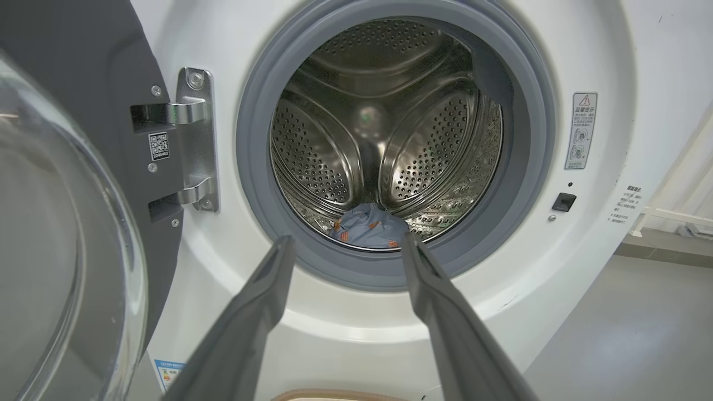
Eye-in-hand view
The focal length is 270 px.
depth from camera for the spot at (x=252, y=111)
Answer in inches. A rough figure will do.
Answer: 10 in.
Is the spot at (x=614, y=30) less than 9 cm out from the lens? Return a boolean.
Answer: False
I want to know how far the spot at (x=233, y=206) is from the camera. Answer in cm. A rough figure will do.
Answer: 29 cm.
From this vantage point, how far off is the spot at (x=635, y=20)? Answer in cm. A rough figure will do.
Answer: 21 cm.
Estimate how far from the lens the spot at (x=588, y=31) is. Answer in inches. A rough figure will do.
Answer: 9 in.
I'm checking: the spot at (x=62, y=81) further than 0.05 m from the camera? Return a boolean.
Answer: True
